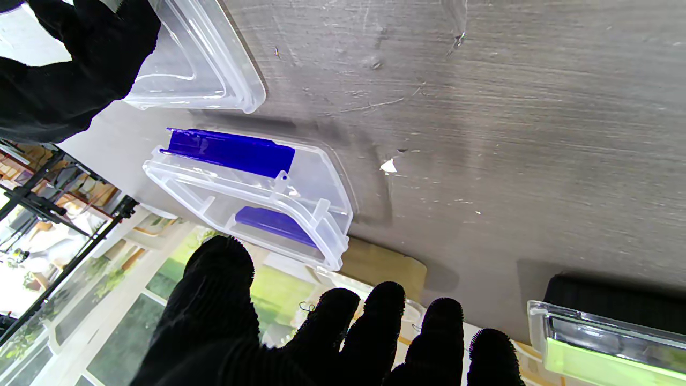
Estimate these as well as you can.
range to the surface at x=646, y=254: 191 mm
depth of the surface at x=530, y=314: 248 mm
depth at the surface at x=313, y=16: 153 mm
measured depth of the surface at x=143, y=312: 739 mm
